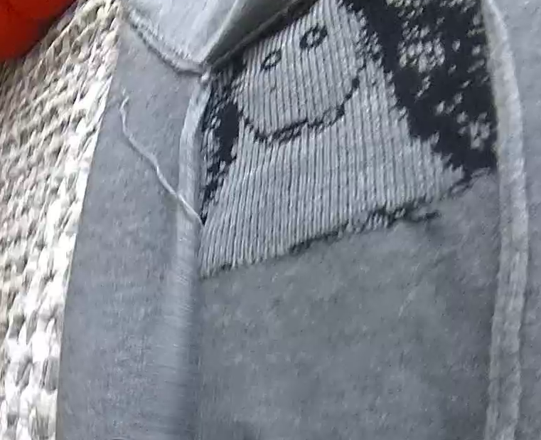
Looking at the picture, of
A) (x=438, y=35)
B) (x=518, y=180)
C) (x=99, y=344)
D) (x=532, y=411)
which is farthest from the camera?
(x=99, y=344)

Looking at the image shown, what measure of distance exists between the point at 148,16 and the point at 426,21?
18.8cm

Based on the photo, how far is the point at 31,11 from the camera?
0.543 meters

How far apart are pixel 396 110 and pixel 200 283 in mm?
95

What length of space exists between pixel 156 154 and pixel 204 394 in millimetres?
122

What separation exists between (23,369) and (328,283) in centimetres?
19.8

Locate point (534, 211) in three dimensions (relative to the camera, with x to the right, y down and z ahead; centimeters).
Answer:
(6.7, -0.5, 12.3)

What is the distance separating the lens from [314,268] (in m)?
0.168

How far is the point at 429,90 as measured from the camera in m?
0.165

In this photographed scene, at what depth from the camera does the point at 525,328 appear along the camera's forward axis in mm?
116

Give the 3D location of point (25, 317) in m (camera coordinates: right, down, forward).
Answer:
(-0.146, 0.055, 0.290)

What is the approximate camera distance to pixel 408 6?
184 millimetres

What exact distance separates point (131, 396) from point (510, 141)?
16.6cm

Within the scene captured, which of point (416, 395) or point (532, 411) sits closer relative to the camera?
point (532, 411)

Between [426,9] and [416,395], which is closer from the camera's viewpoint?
[416,395]

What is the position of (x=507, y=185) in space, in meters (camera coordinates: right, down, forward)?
(0.063, -0.011, 0.131)

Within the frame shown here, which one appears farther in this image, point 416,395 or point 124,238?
point 124,238

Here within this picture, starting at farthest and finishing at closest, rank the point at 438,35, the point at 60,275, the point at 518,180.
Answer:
the point at 60,275
the point at 438,35
the point at 518,180

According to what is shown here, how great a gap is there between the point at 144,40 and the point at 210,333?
19.2 cm

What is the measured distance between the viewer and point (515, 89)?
13.7cm

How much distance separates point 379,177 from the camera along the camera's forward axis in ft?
0.540

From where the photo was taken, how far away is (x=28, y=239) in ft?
1.245

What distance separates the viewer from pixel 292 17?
0.745 feet
